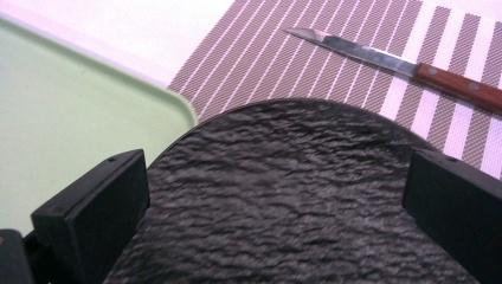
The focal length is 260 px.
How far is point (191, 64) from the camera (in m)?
0.21
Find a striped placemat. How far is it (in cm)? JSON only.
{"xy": [251, 64], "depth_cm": 20.2}
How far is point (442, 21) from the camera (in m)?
0.21
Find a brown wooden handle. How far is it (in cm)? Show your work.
Location: (480, 94)
Edge pixels: (457, 96), (464, 77)
Span in the image = sqrt((464 - 457)**2 + (96 - 77)**2) = 20 px
True span ~ 1.4 cm
Depth = focal length * true span / span in the image = 260 * 1.4 / 20 = 18.2 cm
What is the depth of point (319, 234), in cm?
14.3
